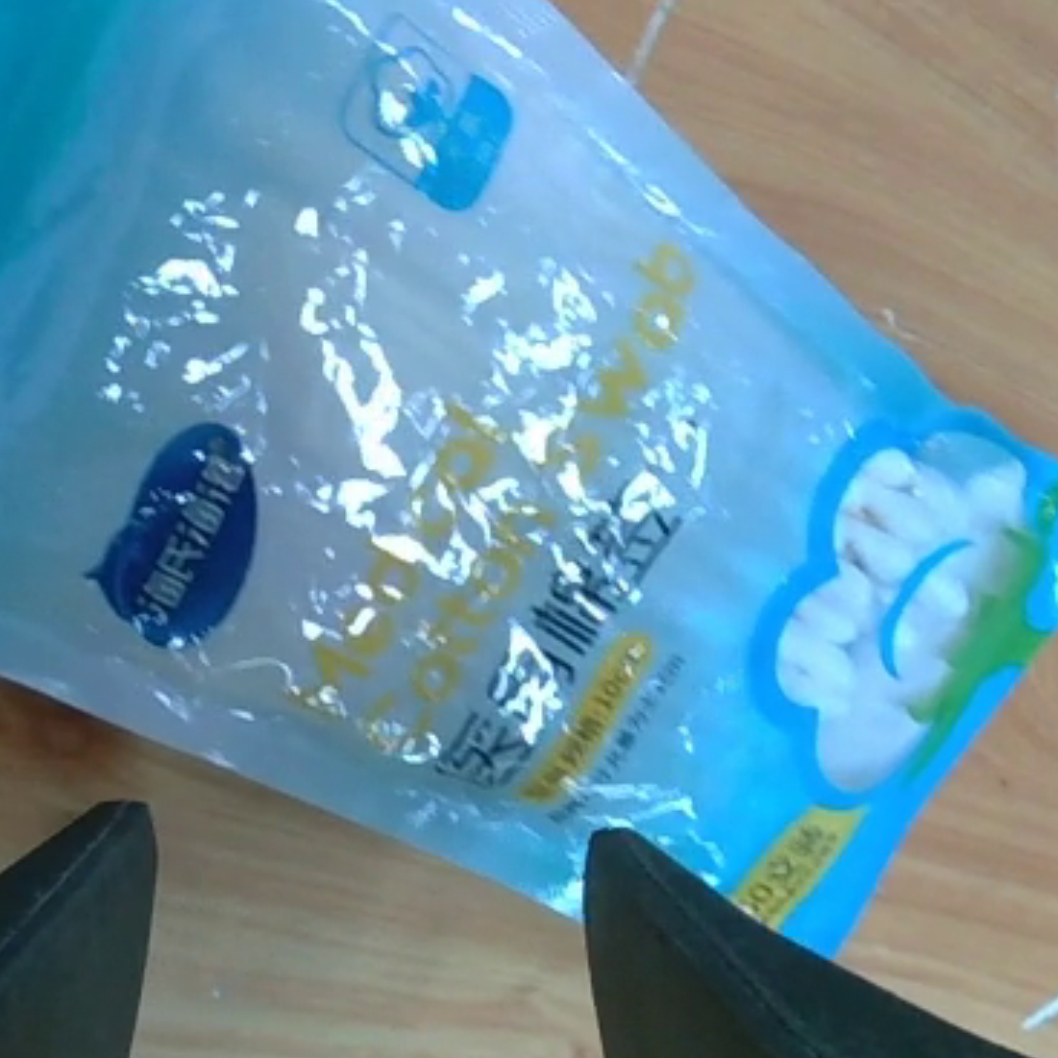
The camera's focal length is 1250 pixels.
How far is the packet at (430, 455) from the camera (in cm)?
14.2
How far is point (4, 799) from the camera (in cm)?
14.5
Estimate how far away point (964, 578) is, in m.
0.17
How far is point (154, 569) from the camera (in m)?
0.13
